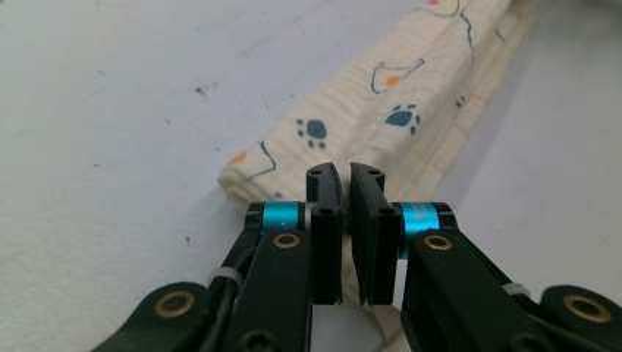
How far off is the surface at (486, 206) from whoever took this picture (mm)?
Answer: 157
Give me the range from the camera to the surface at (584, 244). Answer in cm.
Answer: 15.2
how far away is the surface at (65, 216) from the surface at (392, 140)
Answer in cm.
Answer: 14.0
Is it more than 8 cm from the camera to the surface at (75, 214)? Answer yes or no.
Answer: Yes.
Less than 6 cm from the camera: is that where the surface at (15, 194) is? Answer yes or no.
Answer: No.
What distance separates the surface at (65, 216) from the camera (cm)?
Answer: 13.1
